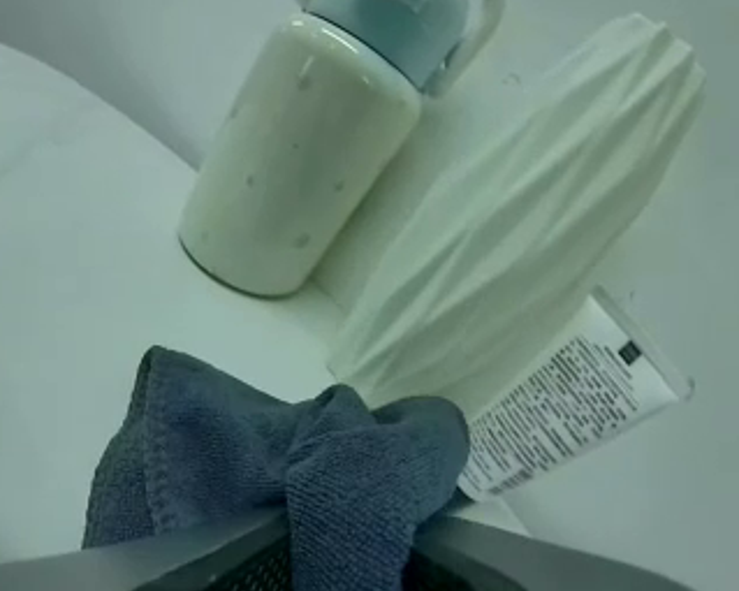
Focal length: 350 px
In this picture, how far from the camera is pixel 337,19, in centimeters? roughly 12.7 centimeters
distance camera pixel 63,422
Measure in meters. roughly 0.080 meters
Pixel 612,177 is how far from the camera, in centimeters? roughly 11.0 centimeters
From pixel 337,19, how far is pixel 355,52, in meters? roughly 0.017 meters
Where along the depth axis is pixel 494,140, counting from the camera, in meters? roughly 0.129 meters
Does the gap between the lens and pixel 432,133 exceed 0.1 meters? yes
